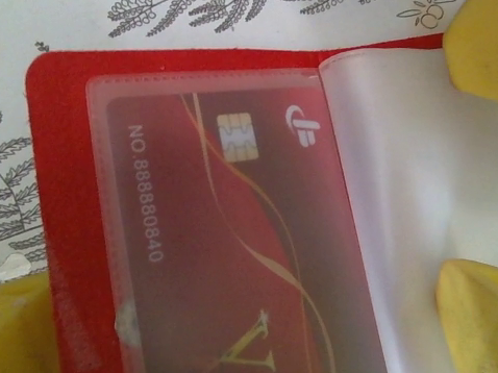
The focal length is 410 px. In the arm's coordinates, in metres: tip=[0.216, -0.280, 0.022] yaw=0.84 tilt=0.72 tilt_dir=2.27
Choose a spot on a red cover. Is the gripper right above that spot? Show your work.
Red cover: at (57, 77)
Where the gripper would land: (260, 284)
Offset right in the image ≈ -0.042 m
Offset up in the image ≈ 0.041 m
Image right, in the arm's axes = (cos(yaw), sin(yaw)) = (cos(0.84), sin(0.84)) = (0.667, 0.745)
Image up, in the arm's axes = (-sin(yaw), cos(yaw)) = (-0.745, 0.667)
Move = offset right · image right + offset up · image up = -0.042 · (0.667, 0.745) + 0.041 · (-0.745, 0.667) = (-0.059, -0.004) m
Target = tip + move = (0.216, -0.280) + (-0.059, -0.004) = (0.157, -0.284) m
Length of the move = √((-0.059)² + (-0.004)²) = 0.059 m
Lined up (within 0.02 m)? 0.059 ≥ 0.02, so no
